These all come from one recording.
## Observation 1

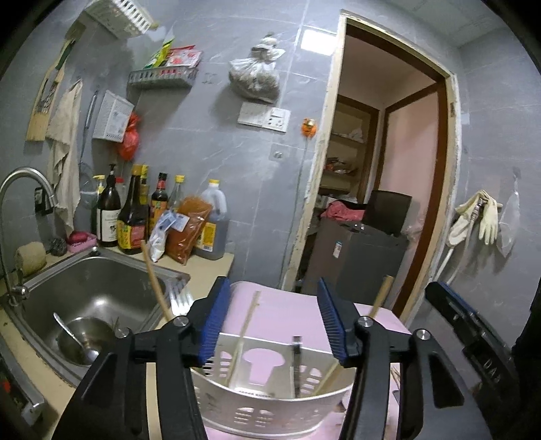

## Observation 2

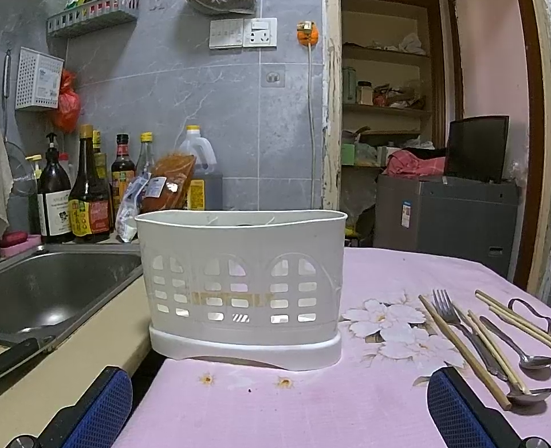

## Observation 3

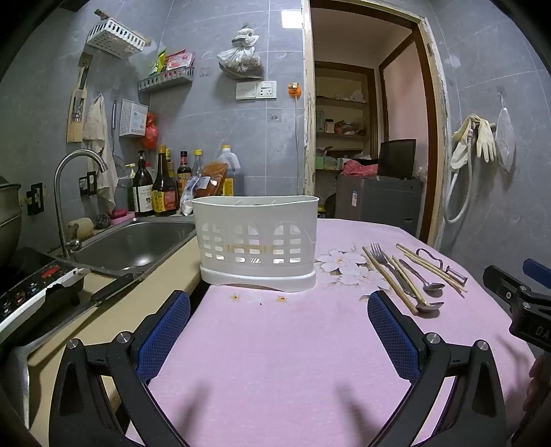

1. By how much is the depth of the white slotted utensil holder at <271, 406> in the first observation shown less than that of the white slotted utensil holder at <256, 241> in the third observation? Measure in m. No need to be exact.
0.15
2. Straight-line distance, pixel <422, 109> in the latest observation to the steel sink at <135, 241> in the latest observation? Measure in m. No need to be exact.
1.82
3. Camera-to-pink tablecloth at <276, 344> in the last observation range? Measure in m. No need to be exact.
0.20
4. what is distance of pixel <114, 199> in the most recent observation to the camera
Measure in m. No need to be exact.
0.65
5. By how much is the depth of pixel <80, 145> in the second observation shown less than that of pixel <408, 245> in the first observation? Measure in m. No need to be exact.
0.49
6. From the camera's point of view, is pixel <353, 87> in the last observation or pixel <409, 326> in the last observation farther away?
pixel <353, 87> in the last observation
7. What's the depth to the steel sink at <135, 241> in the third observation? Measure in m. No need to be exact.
0.64
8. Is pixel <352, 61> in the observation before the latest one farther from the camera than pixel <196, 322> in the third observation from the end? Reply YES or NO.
YES
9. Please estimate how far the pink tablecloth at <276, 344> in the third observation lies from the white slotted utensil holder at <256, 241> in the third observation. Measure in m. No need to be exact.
0.14
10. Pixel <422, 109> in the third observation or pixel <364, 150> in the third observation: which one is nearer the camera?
pixel <422, 109> in the third observation
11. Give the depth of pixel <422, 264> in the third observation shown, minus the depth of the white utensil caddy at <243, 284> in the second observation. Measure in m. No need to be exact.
0.08
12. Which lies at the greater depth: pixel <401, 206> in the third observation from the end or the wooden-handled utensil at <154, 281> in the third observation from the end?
pixel <401, 206> in the third observation from the end
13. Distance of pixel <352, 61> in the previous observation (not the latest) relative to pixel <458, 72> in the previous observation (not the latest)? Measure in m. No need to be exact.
0.68
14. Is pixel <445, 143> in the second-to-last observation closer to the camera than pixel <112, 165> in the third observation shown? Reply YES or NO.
NO
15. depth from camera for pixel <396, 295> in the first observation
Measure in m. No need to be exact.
1.18
